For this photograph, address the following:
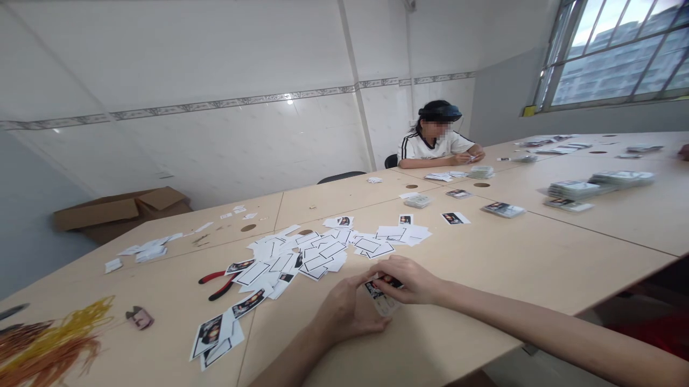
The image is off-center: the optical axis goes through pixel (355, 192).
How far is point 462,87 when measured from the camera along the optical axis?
2.02 meters

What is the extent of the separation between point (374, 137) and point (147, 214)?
8.369ft

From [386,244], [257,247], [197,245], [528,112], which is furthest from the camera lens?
[528,112]

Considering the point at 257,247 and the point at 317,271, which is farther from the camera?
the point at 257,247

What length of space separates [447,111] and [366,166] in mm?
1377

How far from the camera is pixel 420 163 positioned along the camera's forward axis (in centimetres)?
105.3

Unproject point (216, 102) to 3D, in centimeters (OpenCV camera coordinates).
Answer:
(-125.5, -108.5, 153.7)

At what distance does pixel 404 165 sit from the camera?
1091 mm

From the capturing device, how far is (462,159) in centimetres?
95.6

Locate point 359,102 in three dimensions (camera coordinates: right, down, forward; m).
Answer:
(0.047, -1.297, 1.839)

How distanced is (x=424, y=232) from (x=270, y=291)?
0.39 metres

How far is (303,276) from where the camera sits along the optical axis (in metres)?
0.37

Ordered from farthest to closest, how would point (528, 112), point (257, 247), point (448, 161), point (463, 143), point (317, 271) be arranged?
point (528, 112), point (463, 143), point (448, 161), point (257, 247), point (317, 271)

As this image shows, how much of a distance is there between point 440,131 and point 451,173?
42.9 centimetres

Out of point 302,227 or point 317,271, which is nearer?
point 317,271

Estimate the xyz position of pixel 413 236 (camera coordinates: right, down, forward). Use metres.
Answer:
(0.150, 0.149, 0.436)

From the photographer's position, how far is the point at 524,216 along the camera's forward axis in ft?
1.49

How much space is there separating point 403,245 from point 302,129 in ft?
6.39

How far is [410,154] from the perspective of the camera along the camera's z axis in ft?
3.71

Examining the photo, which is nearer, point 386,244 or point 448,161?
point 386,244

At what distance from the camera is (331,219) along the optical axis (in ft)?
1.96

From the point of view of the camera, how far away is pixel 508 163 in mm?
897

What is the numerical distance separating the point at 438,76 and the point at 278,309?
2.83 m
